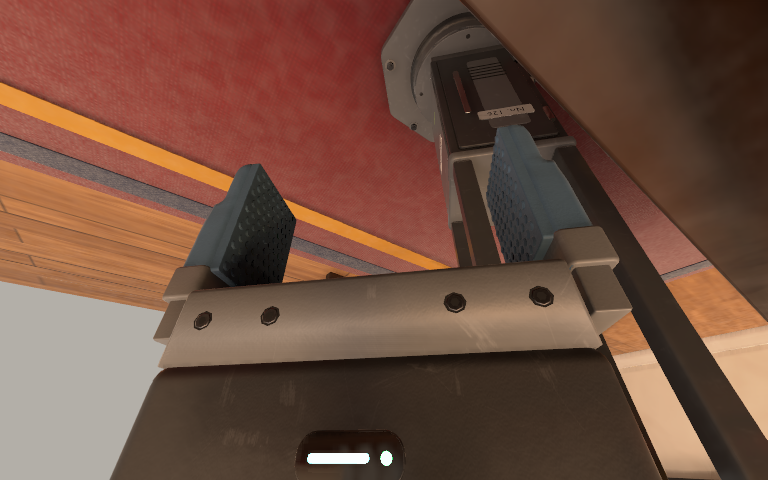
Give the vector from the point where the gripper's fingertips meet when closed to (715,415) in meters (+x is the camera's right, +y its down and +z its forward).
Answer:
(0.238, 0.152, 0.076)

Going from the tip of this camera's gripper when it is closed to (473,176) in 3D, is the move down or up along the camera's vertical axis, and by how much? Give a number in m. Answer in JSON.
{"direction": "up", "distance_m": 0.058}

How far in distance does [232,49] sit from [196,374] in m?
0.846

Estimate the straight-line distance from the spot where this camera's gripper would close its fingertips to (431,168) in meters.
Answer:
0.887

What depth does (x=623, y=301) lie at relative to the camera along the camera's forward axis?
2.51 inches

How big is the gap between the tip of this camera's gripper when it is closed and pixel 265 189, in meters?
0.049

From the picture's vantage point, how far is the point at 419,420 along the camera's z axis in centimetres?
5.0

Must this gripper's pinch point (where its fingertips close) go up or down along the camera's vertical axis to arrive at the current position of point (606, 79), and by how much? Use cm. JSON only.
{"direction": "up", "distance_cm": 2.3}

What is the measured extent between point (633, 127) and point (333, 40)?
737 millimetres

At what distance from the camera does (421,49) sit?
0.642 m

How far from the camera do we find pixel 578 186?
34.4 centimetres

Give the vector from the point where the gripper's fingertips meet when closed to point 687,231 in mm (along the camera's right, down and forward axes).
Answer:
(160, 22, 21)

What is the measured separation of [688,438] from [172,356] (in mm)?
3941

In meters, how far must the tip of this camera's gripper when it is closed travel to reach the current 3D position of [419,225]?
1.103

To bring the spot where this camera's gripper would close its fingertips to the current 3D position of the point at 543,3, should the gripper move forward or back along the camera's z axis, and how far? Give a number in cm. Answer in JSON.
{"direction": "back", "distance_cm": 5.6}

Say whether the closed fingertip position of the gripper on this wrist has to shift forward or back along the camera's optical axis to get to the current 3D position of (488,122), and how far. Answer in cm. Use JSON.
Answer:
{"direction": "forward", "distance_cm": 30.9}

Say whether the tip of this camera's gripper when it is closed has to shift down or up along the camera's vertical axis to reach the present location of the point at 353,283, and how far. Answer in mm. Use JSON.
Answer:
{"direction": "down", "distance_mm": 37}

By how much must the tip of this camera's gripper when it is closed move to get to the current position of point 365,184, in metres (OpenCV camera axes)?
(-0.065, -0.173, 0.902)

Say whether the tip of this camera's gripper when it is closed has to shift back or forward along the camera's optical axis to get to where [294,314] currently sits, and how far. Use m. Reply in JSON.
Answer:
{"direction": "back", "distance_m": 0.061}

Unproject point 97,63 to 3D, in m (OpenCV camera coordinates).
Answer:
(-0.703, -0.433, 0.704)
